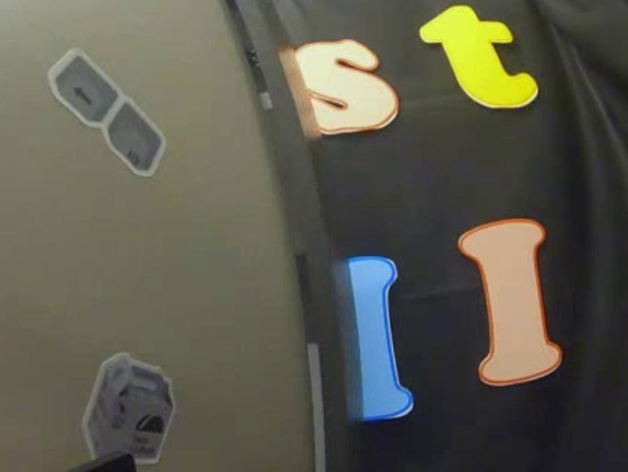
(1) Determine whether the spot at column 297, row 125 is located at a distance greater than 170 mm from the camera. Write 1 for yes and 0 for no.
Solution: 1
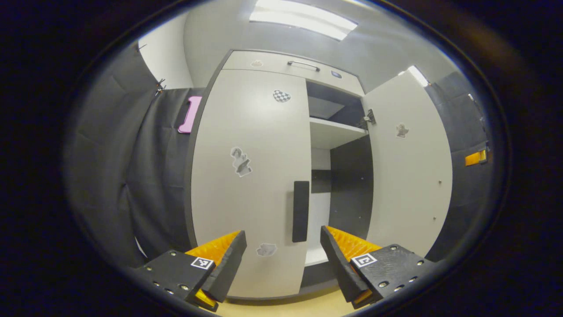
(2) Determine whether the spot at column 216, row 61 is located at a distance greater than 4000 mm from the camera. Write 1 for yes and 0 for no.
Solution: 0
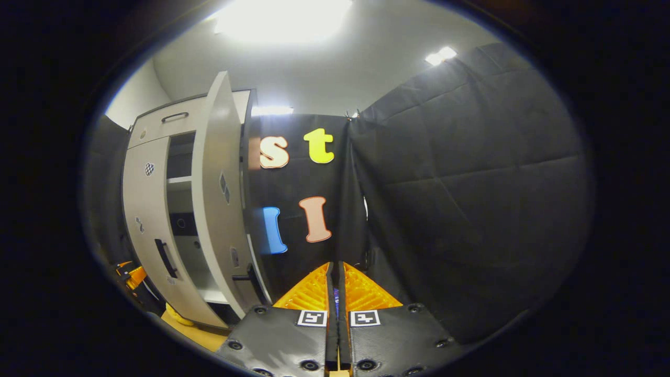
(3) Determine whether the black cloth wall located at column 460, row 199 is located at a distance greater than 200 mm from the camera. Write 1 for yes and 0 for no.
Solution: 1
